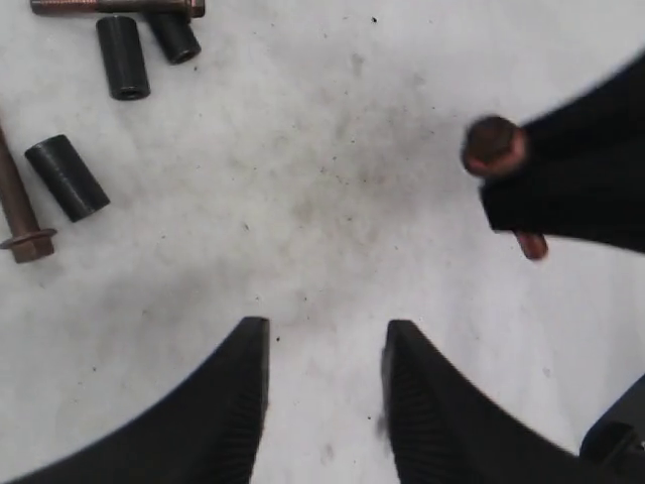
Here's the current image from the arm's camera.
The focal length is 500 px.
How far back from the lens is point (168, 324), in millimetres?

235

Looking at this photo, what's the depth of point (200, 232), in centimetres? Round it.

25

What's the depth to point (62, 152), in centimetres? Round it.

20

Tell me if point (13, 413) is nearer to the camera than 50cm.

yes

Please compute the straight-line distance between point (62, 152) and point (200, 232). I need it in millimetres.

72

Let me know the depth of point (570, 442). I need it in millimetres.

424

